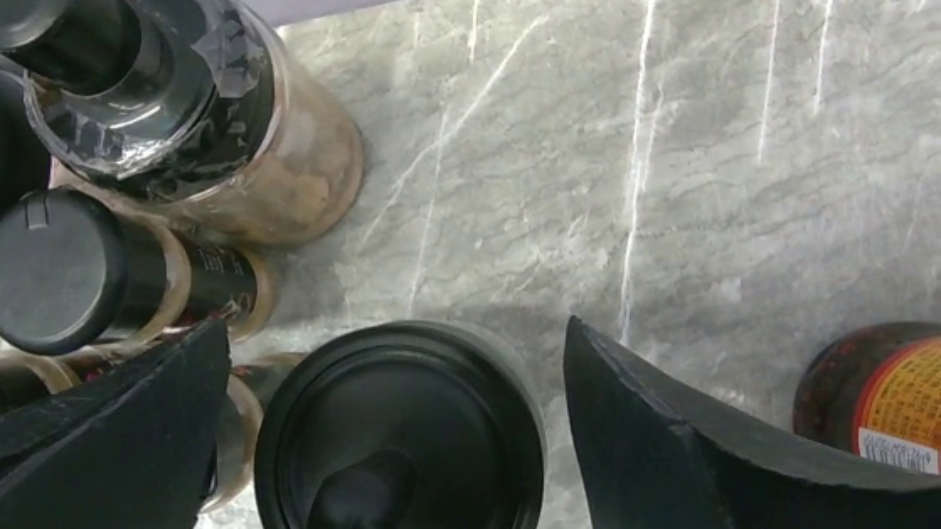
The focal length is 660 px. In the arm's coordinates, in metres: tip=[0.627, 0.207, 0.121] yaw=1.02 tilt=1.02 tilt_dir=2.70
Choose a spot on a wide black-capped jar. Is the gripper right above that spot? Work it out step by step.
Wide black-capped jar: at (399, 469)
Where the gripper would land: (391, 338)
Offset right in the image ≈ 0.007 m
Offset up in the image ≈ -0.024 m
Image right, in the arm's axes = (cos(yaw), sin(yaw)) = (cos(1.02), sin(1.02)) = (0.523, 0.852)
Image up, in the arm's axes = (-sin(yaw), cos(yaw)) = (-0.852, 0.523)
Move = offset right * image right + offset up * image up = 0.007 * (0.523, 0.852) + (-0.024) * (-0.852, 0.523) = (0.024, -0.007) m
New position = tip + move = (0.627, 0.207) + (0.024, -0.007) = (0.651, 0.200) m
Length of the move = sqrt(0.024^2 + (-0.007)^2) = 0.025 m
Lined up (within 0.02 m)? 0.025 >= 0.02, so no
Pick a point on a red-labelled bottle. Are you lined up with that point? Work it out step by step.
Red-labelled bottle: at (872, 395)
Where the gripper would land: (391, 338)
Offset right in the image ≈ 0.121 m
Offset up in the image ≈ -0.014 m
Image right, in the arm's axes = (cos(yaw), sin(yaw)) = (cos(1.02), sin(1.02)) = (0.523, 0.852)
Image up, in the arm's axes = (-sin(yaw), cos(yaw)) = (-0.852, 0.523)
Move = offset right * image right + offset up * image up = 0.121 * (0.523, 0.852) + (-0.014) * (-0.852, 0.523) = (0.075, 0.096) m
New position = tip + move = (0.627, 0.207) + (0.075, 0.096) = (0.702, 0.303) m
Length of the move = sqrt(0.075^2 + 0.096^2) = 0.122 m
Lined up (within 0.02 m)? 0.122 >= 0.02, so no
